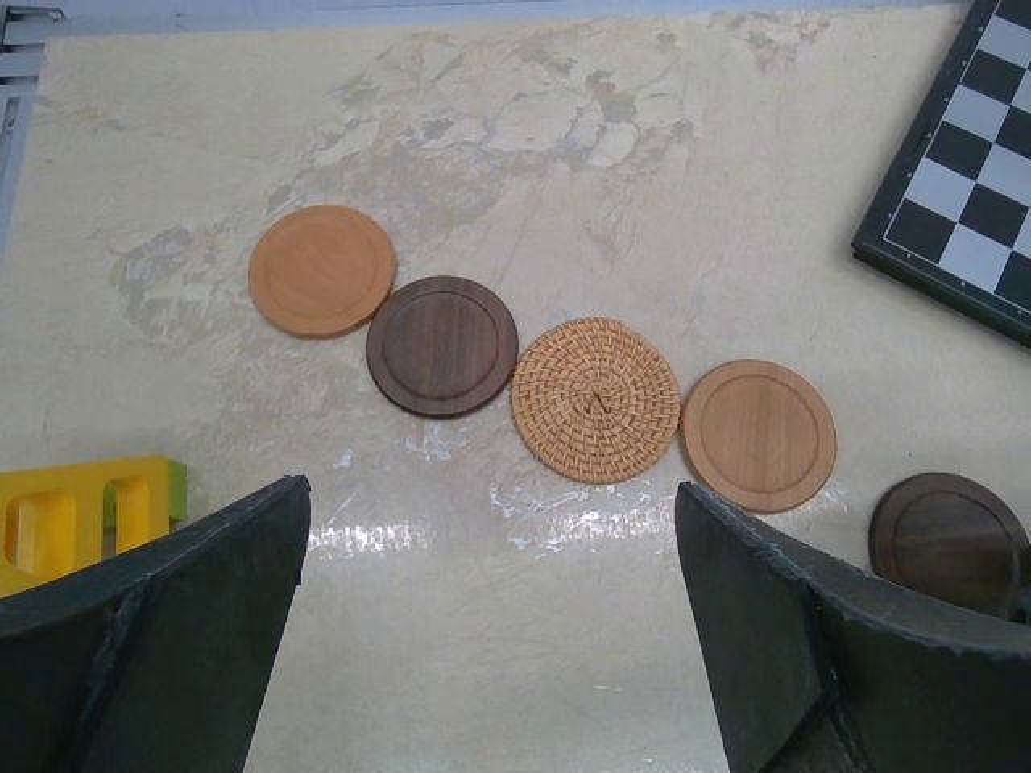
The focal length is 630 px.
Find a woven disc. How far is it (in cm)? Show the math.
Location: (596, 393)
Endpoints: (535, 342), (655, 461)
Size in pixels = √((655 - 535)² + (461 - 342)²) = 169 px
Real size ≈ 9.8 cm
Depth = focal length · real size / size in pixels = 630 · 9.8 / 169 = 36.5 cm
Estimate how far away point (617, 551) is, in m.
0.344
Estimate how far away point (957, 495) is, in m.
0.351
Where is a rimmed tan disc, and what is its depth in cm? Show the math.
Location: (761, 438)
Endpoints: (693, 391), (827, 478)
Size in pixels = √((827 - 693)² + (478 - 391)²) = 160 px
Real size ≈ 8.8 cm
Depth = focal length · real size / size in pixels = 630 · 8.8 / 160 = 34.6 cm
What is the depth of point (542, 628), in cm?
33.1
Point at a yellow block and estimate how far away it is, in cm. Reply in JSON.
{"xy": [55, 508], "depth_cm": 25.0}
